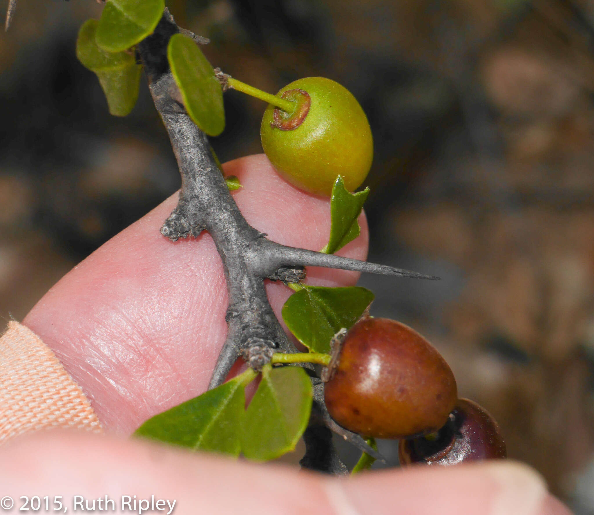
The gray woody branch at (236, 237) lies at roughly 0.076m from the camera.
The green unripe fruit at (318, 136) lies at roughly 0.076m from the camera.
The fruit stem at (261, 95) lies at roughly 0.072m from the camera.
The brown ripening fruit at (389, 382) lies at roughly 0.062m from the camera.
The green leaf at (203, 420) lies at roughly 0.063m from the camera.
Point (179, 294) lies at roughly 0.094m from the camera.
